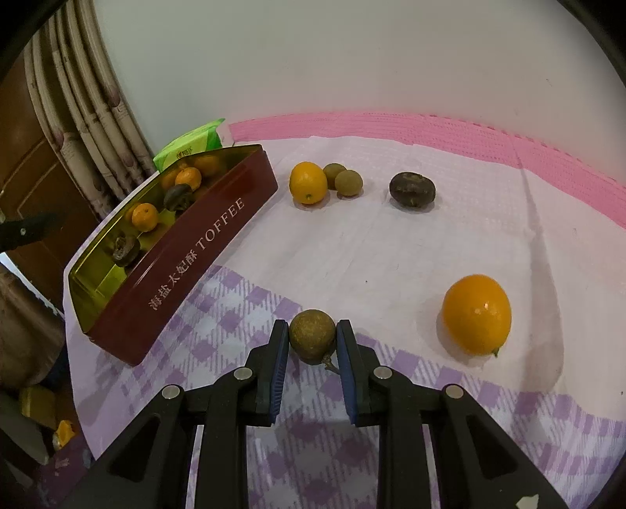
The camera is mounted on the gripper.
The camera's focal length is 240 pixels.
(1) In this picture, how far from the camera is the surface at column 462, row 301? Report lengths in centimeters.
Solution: 9.3
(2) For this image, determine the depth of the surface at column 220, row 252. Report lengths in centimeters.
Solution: 19.8
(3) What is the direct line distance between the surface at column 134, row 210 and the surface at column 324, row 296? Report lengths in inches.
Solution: 11.1
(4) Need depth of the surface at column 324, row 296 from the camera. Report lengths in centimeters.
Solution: 14.7
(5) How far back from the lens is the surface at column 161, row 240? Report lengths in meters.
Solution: 0.146
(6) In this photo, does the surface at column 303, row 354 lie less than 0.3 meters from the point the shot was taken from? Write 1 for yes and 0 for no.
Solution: 1
